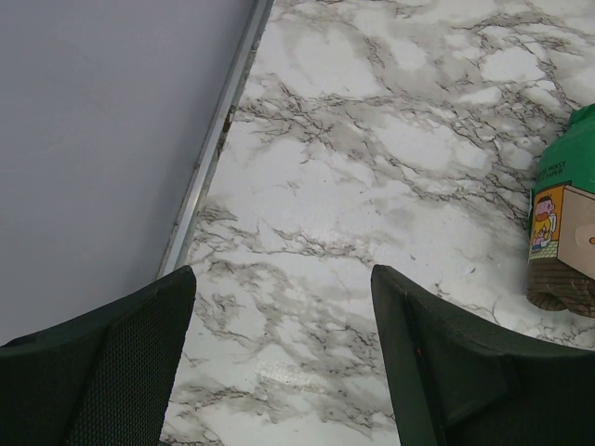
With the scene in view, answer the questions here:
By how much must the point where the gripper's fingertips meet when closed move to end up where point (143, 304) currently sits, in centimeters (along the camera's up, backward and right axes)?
(-0.2, 5.0, -3.6)

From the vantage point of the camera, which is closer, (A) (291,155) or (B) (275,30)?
(A) (291,155)

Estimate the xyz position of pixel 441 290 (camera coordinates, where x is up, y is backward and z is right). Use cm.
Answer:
(-5.8, -33.6, 13.0)

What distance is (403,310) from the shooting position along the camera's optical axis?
0.107 m

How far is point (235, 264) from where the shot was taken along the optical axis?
0.367 m

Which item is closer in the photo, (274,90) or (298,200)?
(298,200)

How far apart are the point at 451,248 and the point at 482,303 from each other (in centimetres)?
5.6

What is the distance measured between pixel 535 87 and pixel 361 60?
174 mm

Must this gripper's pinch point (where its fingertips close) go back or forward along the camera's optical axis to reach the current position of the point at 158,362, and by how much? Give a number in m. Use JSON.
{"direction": "back", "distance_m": 0.041}

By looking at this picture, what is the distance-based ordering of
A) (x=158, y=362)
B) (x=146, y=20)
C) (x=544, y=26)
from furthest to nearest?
(x=544, y=26) > (x=146, y=20) > (x=158, y=362)

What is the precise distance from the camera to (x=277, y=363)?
345mm

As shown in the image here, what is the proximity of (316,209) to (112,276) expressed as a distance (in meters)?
0.201

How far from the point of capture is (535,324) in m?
0.320

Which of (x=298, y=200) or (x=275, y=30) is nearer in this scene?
(x=298, y=200)

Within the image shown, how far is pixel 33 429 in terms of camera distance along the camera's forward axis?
0.061 m

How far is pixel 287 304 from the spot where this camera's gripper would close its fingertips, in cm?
21.2

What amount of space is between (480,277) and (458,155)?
0.118 m

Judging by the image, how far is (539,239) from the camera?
28.8 cm

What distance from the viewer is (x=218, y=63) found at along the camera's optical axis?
15.84 inches

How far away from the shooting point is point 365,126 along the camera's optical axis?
372 millimetres

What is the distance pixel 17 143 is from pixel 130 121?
97mm

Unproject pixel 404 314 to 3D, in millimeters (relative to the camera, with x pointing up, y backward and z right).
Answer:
(-25, -106, 30)

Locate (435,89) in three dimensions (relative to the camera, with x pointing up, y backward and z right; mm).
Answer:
(141, -368, 137)

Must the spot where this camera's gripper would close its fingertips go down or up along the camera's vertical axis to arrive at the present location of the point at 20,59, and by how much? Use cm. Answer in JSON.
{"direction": "up", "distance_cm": 11.0}

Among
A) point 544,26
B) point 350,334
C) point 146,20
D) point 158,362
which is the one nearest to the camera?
point 158,362

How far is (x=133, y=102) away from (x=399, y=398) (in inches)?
11.33

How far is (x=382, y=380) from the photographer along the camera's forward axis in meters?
0.331
